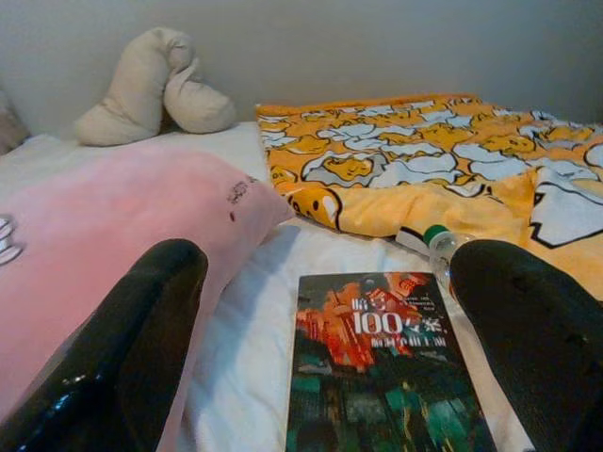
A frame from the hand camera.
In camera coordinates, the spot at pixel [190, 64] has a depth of 44.9in.
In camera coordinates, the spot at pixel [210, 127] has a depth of 44.7in.
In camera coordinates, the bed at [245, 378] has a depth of 12.4in.
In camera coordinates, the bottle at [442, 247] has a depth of 15.9in.
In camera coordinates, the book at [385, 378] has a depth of 11.7in.
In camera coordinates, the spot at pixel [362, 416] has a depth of 10.8in.
